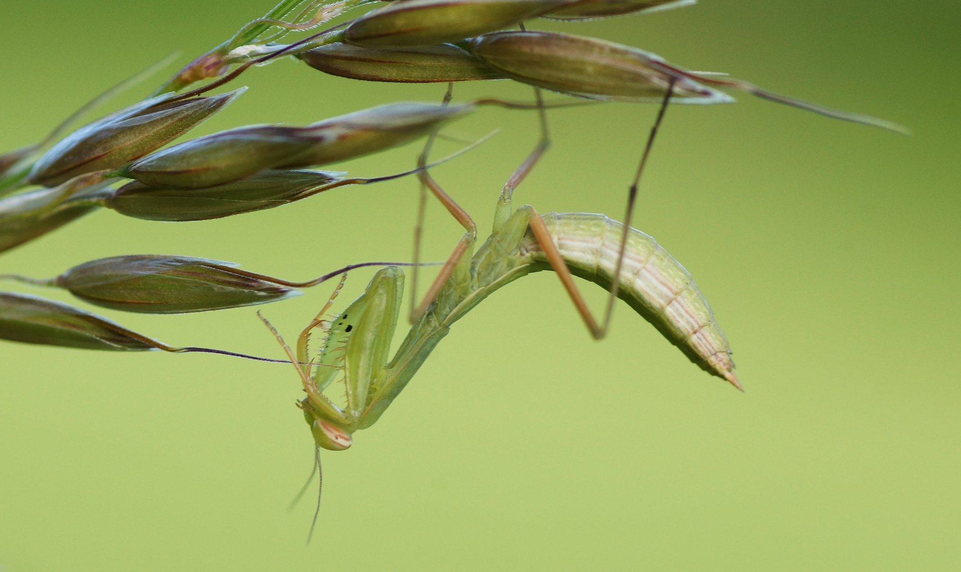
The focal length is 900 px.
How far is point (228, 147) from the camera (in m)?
0.034
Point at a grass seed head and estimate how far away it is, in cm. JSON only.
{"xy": [585, 66], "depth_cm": 3.4}
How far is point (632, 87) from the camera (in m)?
0.034
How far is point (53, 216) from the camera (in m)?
0.035
